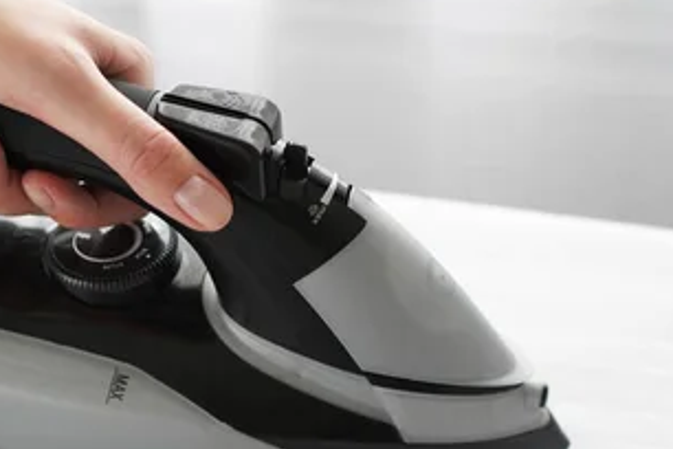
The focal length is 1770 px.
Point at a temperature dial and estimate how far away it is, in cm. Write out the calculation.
Position in the image: (113, 260)
Opposite edges: (47, 265), (177, 258)
Size in the image = √((177 - 47)² + (265 - 258)²) = 130 px
True size ≈ 4.5 cm
Depth = focal length × true size / size in the image = 1770 × 4.5 / 130 = 61.3 cm
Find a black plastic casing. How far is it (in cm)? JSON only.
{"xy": [207, 128], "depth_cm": 56.2}
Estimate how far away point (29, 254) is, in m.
0.637
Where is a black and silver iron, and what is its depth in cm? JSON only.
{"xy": [124, 326], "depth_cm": 60.4}
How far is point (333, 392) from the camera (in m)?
0.590
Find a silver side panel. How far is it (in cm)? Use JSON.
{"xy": [34, 403], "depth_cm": 59.5}
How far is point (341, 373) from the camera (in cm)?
58.7
